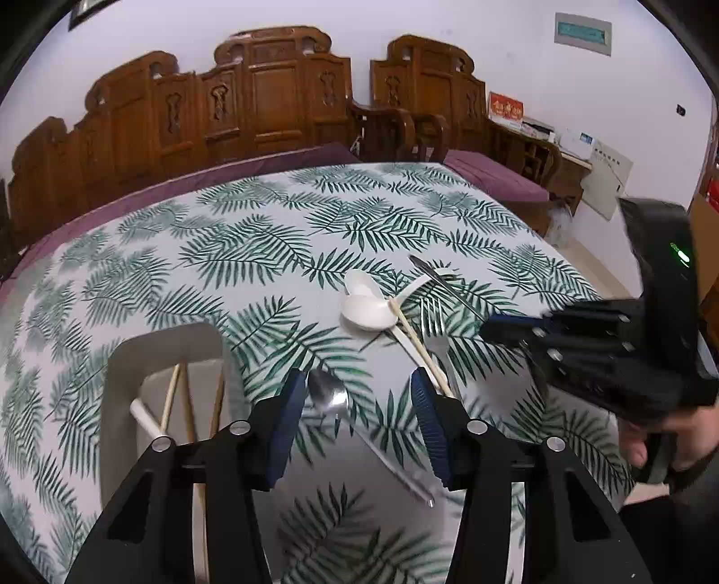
point x=353, y=238 distance from lens = 0.389 m.
Euclidean point x=157, y=360–point x=570, y=469 = 0.297 m.
sensor-to-point x=160, y=364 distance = 0.213 m.
closer one (point x=335, y=273, point x=390, y=327) = Point x=390, y=327.
depth order point x=461, y=291 vs point x=570, y=469 - farther = Point x=461, y=291.
point x=157, y=360 distance from lens = 0.210 m.
